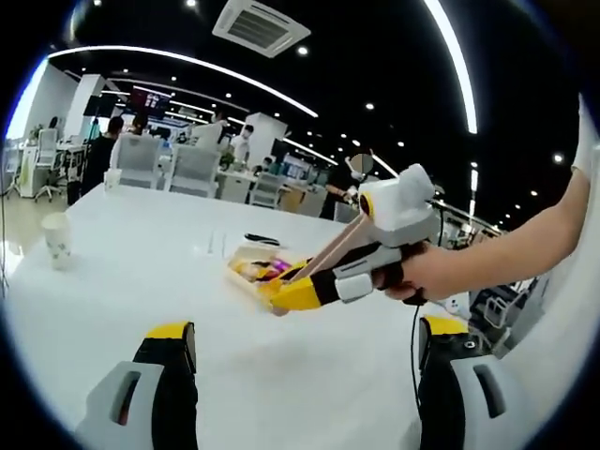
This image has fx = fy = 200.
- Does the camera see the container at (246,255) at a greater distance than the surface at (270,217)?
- No
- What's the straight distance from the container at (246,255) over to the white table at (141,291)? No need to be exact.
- 27 cm
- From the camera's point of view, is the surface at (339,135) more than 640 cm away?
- No
